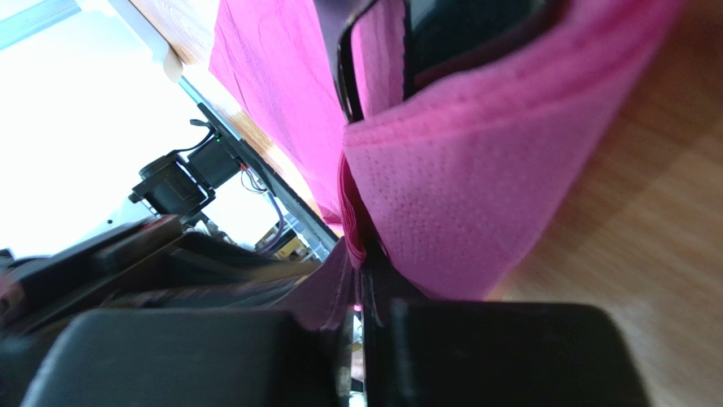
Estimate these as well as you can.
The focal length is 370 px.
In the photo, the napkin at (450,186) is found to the right of the gripper.
